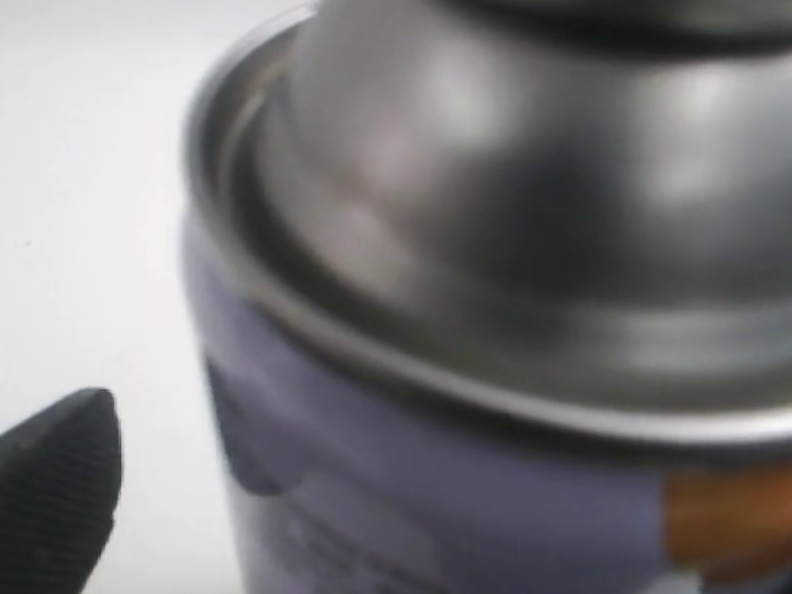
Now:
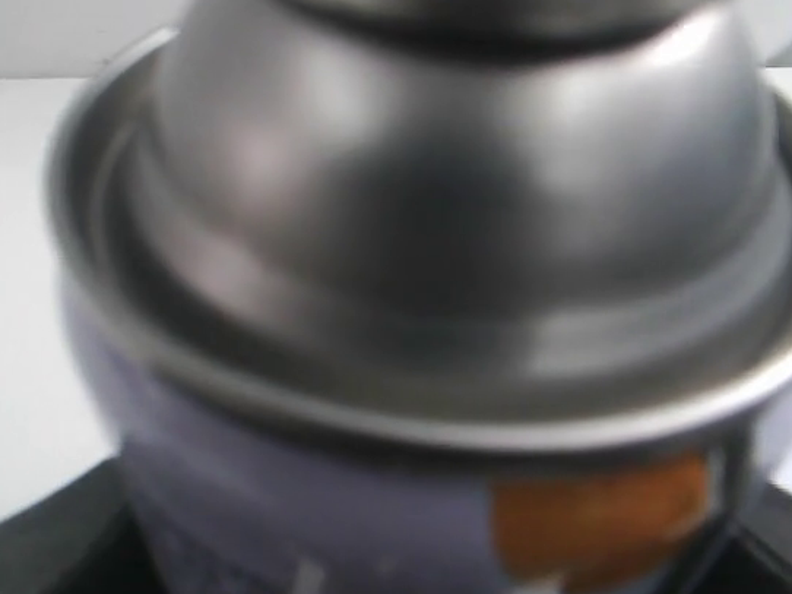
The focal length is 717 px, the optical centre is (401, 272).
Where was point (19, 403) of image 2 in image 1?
[56, 266]
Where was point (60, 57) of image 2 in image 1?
out of view
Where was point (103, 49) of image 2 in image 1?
out of view
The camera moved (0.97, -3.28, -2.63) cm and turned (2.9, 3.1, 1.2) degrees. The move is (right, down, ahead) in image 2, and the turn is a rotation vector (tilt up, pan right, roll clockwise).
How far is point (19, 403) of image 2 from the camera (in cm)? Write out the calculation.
Match in image 1: (56, 266)
Lens distortion: small
With the camera's turn undone = (56, 266) rotated by (-2.9, -3.1, -1.2) degrees = (7, 311)
Shift in y = 311 − 403 = -92 px
Pixels from centre = 311 − 272 = 39 px
Depth = (focal length × move down − pixels from centre × move ahead) / shift = (717 × (-3.28) − 39 × (-2.63)) / (-92) = (-2351.76 − (-102.57)) / (-92) = -2249.19 / (-92) = 24.4 cm
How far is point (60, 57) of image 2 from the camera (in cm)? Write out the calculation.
Match in image 1: out of view, so can't triangulate
Estimated depth ≈ 42.9 cm
